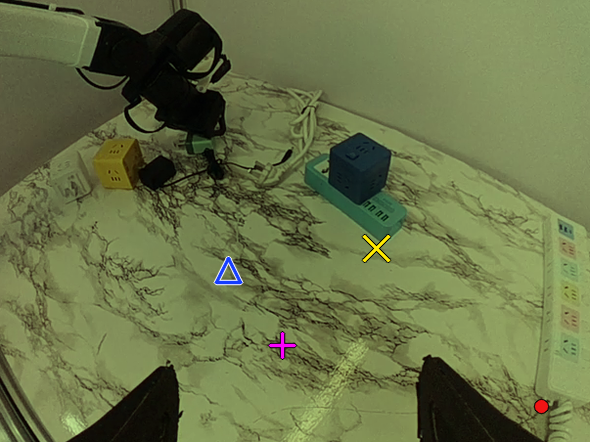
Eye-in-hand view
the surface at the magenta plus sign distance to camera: 340mm.
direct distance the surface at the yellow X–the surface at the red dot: 296mm.
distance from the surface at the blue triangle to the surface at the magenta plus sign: 115mm.
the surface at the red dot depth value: 278mm.
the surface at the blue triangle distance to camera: 399mm.
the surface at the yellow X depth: 426mm.
